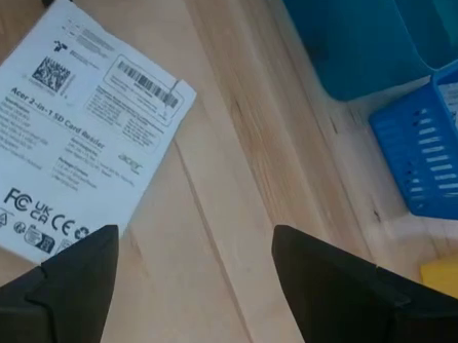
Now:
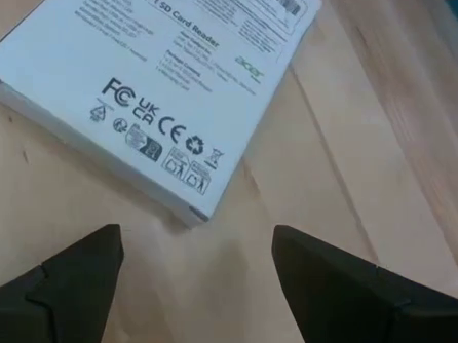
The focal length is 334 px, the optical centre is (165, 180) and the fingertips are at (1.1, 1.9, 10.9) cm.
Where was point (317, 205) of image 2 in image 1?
[188, 261]
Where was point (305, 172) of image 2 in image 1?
[180, 236]
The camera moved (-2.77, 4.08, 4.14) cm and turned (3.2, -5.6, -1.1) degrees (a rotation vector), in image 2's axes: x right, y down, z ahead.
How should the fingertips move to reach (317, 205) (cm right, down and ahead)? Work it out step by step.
Same point in image 1: (188, 261)
Lens distortion: small
Corrected for the turn = (188, 261) rotated by (-3.2, 5.6, 1.1) degrees = (220, 283)
Shift in x = 220 - 317 = -97 px
Pixels from centre = 220 - 165 = 55 px
Depth = (focal length × move right - pixels from centre × move ahead) / shift = (334 × (-2.77) - 55 × 4.14) / (-97) = (-925.18 - 227.7) / (-97) = -1152.88 / (-97) = 11.9 cm
Right of the camera = (x - centre x) × depth / focal length = (317 - 165) × 11.9 / 334 = 5.4 cm
Down from the camera = (y - centre y) × depth / focal length = (205 - 180) × 11.9 / 334 = 0.9 cm
From the fingertips = (right, down, depth) - fingertips = (5.4, 0.9, 11.9) - (1.1, 1.9, 10.9) = (4.3, -1.0, 1.0) cm
Between the fingers? maybe
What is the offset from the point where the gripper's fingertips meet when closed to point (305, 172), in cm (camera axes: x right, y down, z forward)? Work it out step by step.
Same point in image 1: (180, 236)
Lens distortion: small
Corrected for the turn = (180, 236) rotated by (-3.2, 5.6, 1.1) degrees = (212, 257)
Shift in x = 212 - 305 = -93 px
Pixels from centre = 212 - 165 = 47 px
Depth = (focal length × move right - pixels from centre × move ahead) / shift = (334 × (-2.77) - 47 × 4.14) / (-93) = (-925.18 - 194.58) / (-93) = -1119.76 / (-93) = 12.0 cm
Right of the camera = (x - centre x) × depth / focal length = (305 - 165) × 12.0 / 334 = 5.0 cm
Down from the camera = (y - centre y) × depth / focal length = (172 - 180) × 12.0 / 334 = -0.3 cm
From the fingertips = (right, down, depth) - fingertips = (5.0, -0.3, 12.0) - (1.1, 1.9, 10.9) = (3.9, -2.2, 1.1) cm
Between the fingers? no
